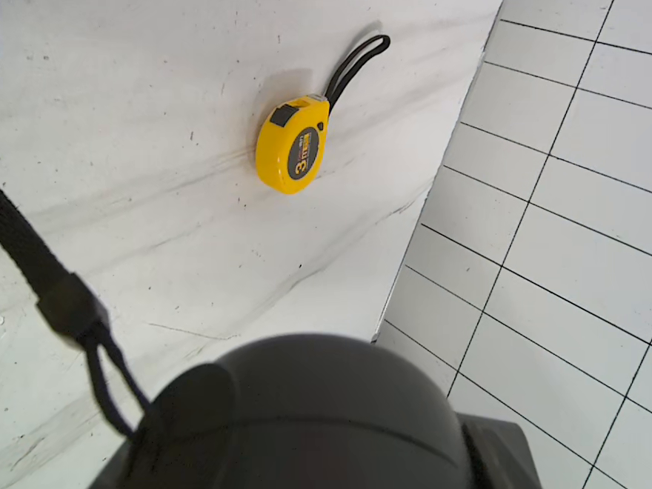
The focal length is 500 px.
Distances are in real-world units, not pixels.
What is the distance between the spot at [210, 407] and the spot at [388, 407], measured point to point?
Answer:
about 2.8 centimeters
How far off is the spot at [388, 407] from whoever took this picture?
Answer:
about 8.3 centimeters
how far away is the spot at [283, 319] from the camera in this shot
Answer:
about 47.4 centimeters
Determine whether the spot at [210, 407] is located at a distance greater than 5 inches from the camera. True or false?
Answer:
false
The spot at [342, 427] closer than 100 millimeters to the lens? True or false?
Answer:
true
